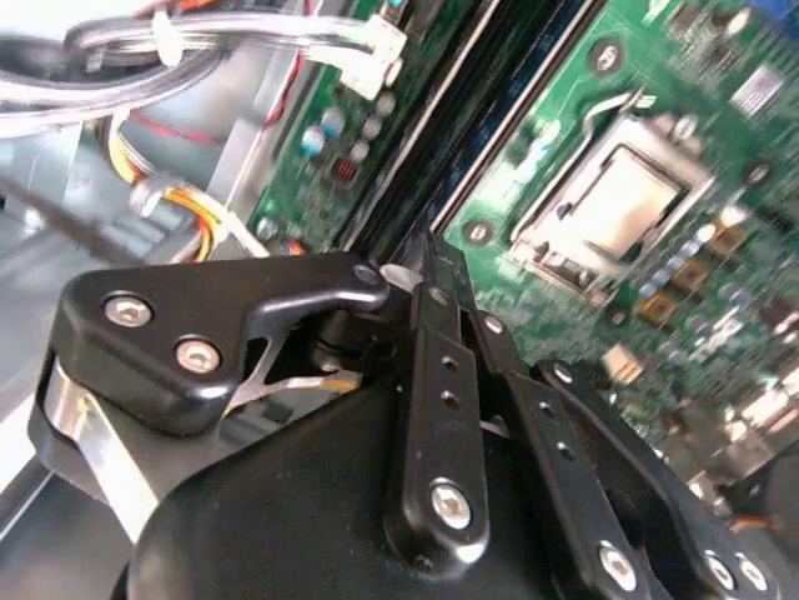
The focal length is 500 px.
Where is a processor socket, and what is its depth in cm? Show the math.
Location: (637, 180)
Opposite edges: (547, 278), (671, 141)
Apparent span = √((671 − 547)² + (278 − 141)²) = 185 px
Actual span ≈ 6.7 cm
Depth = focal length × actual span ÷ apparent span = 500 × 6.7 ÷ 185 = 18.1 cm
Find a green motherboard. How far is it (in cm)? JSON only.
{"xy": [683, 211], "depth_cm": 18.7}
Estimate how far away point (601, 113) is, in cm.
17.4
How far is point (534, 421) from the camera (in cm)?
9.0
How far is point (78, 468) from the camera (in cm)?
8.3
